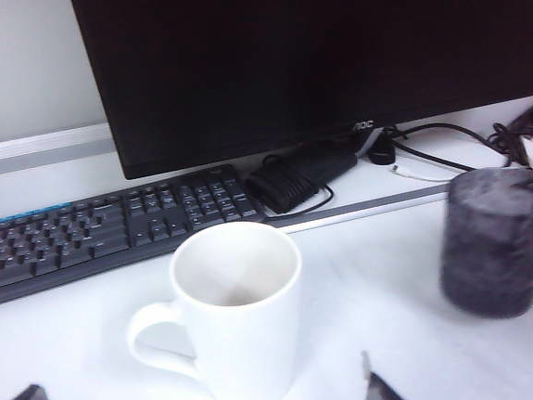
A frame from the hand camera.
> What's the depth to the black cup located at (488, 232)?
Approx. 30.3 centimetres
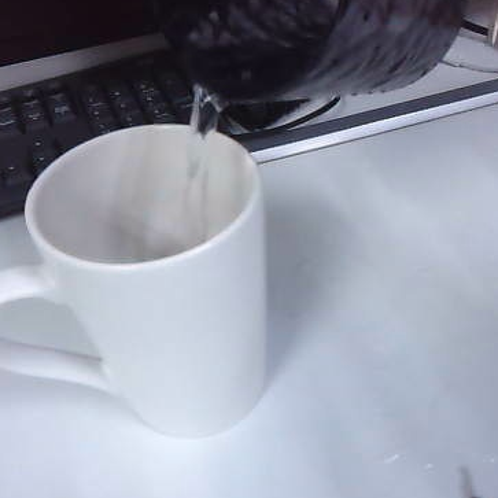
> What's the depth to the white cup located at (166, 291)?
Approx. 20.9 centimetres
